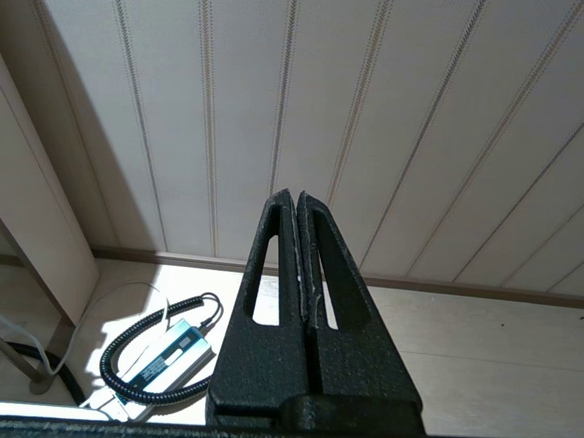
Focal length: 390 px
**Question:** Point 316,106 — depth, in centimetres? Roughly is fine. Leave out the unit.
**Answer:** 49

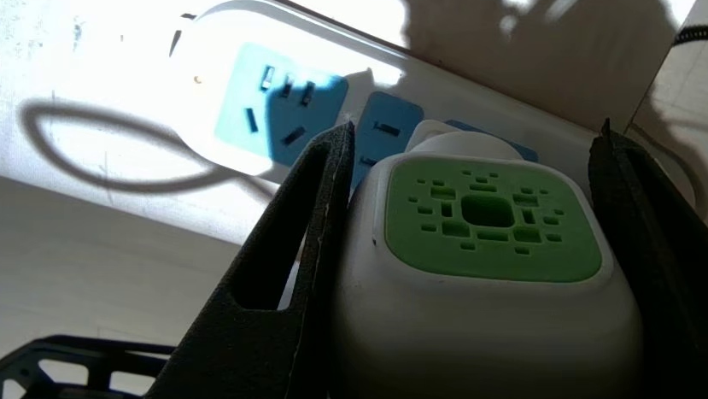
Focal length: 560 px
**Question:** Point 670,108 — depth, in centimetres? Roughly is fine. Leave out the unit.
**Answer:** 92

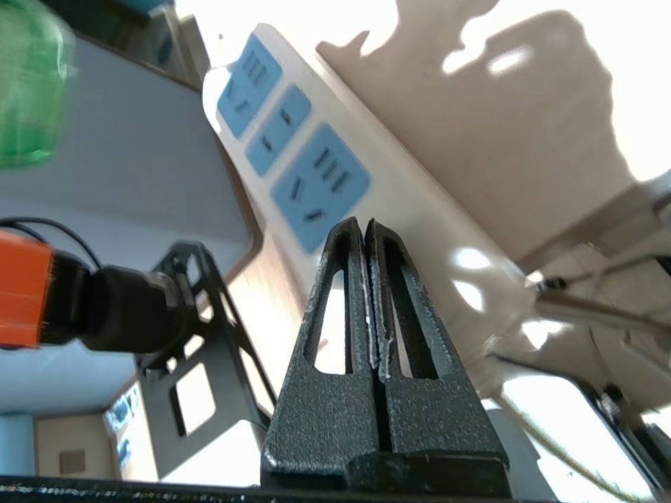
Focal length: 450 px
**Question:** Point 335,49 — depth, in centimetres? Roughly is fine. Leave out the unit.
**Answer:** 21

